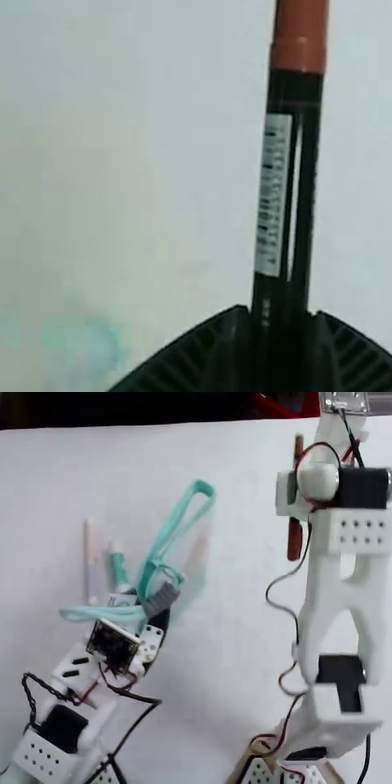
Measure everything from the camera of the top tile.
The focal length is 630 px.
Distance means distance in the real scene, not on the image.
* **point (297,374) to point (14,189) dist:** 23.9 cm.
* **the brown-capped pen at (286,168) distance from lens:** 13.2 cm.
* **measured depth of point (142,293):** 31.8 cm.
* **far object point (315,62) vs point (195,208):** Point (195,208).
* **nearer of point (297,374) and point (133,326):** Point (297,374).
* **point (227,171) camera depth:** 32.0 cm.
